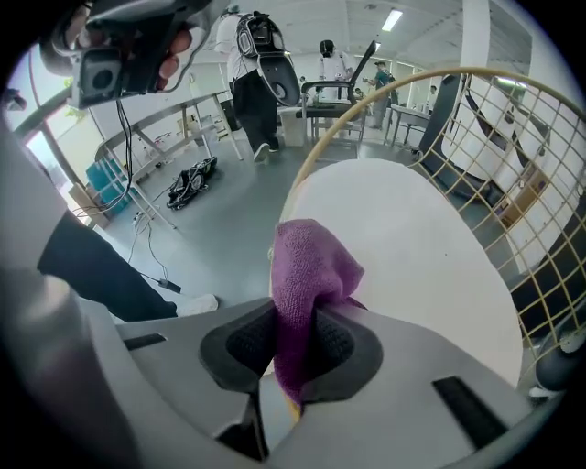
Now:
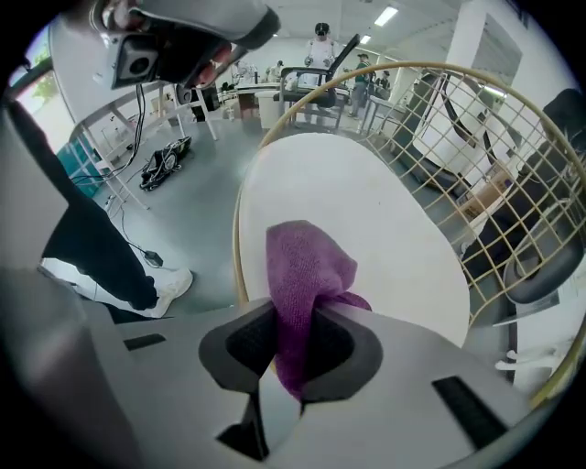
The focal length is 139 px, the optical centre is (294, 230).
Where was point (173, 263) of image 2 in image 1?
[198, 288]
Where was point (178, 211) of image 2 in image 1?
[205, 232]
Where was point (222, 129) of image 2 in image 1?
[246, 148]
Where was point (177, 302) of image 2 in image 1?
hidden
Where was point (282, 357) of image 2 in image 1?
on the gripper
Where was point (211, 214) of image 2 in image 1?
[239, 237]
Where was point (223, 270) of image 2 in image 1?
[251, 298]
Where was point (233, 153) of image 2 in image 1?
[259, 172]
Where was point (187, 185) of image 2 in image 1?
[214, 205]
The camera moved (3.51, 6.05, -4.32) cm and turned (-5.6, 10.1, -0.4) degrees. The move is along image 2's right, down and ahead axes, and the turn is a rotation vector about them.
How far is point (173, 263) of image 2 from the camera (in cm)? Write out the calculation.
Match in image 1: (198, 288)
Lens distortion: too large to triangulate
Depth by eye ~ 58.7 cm
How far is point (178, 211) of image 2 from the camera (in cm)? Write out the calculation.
Match in image 1: (205, 232)
Lens distortion: too large to triangulate
Depth by eye ~ 76.0 cm
